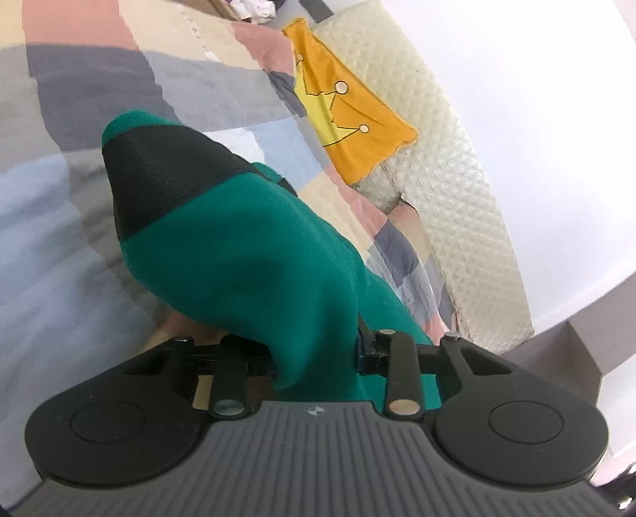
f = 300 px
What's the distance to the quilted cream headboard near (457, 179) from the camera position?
roughly 42.6 in

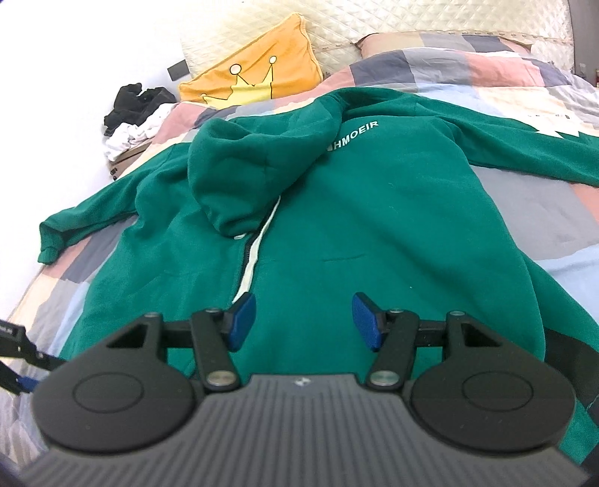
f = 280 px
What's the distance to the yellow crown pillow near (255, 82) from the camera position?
roughly 34.7 in

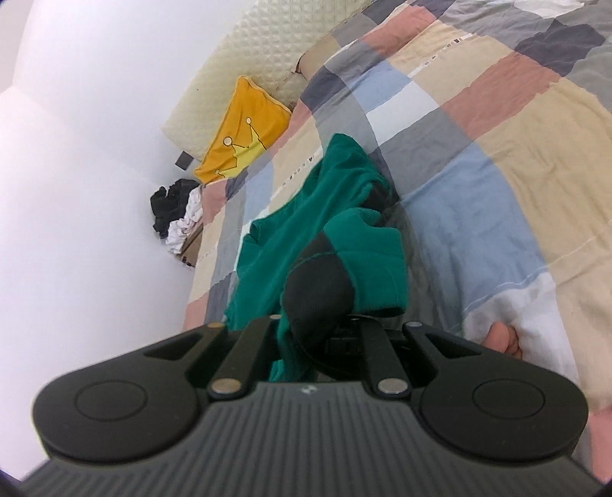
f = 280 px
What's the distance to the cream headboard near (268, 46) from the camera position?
roughly 41.9 in

